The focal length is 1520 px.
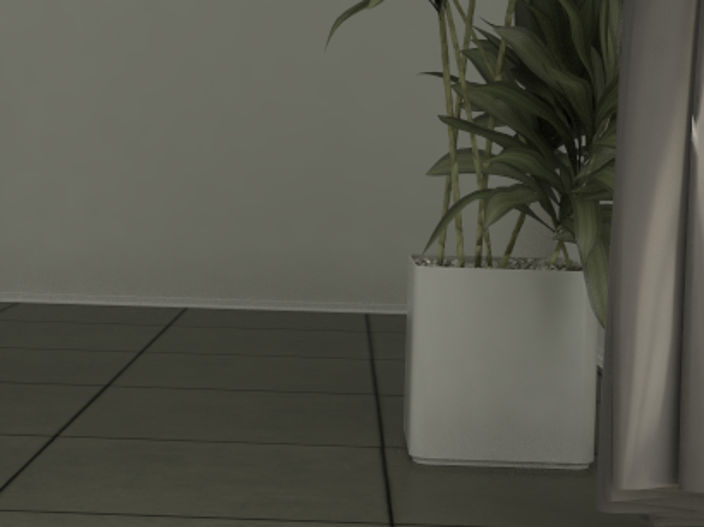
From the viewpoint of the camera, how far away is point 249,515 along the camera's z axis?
230 centimetres

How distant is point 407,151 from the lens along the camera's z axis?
5205 millimetres

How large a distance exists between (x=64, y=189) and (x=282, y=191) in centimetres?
76

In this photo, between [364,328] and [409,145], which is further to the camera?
[409,145]

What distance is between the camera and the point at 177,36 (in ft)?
17.0

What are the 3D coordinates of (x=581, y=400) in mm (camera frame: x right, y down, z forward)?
(405, 242, 2711)

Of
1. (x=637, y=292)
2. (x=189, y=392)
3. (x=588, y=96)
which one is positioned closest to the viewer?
(x=637, y=292)

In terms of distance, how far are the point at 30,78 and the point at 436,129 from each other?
1415mm

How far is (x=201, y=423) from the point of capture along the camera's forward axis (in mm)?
3052

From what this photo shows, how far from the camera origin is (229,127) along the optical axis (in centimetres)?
520

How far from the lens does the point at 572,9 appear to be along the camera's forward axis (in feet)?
8.39

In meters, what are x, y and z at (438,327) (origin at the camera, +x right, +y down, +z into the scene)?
(0.15, 0.11, 2.70)

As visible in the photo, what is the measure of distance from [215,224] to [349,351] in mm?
1168

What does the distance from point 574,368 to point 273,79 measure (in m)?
2.69

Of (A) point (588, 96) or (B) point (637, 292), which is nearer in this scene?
(B) point (637, 292)

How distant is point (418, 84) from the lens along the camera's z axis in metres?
5.19

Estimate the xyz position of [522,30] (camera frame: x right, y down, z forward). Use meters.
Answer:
(0.30, -0.41, 2.65)

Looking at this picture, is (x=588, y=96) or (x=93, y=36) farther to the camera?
(x=93, y=36)

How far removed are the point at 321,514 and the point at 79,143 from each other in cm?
311

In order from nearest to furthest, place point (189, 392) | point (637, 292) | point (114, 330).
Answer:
point (637, 292), point (189, 392), point (114, 330)

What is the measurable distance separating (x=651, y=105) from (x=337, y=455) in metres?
1.02

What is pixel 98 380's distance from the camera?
3557 millimetres

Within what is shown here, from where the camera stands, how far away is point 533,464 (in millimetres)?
2726
